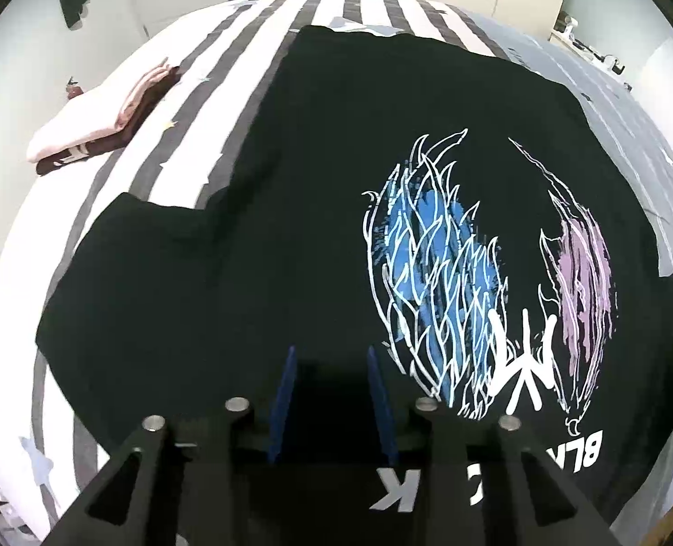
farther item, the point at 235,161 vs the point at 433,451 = point at 235,161
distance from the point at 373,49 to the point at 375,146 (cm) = 24.3
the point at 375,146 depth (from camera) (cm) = 23.8
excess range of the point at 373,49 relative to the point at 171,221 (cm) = 11.7
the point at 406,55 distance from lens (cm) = 31.8
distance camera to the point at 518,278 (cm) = 19.1
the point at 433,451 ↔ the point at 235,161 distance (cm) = 26.1
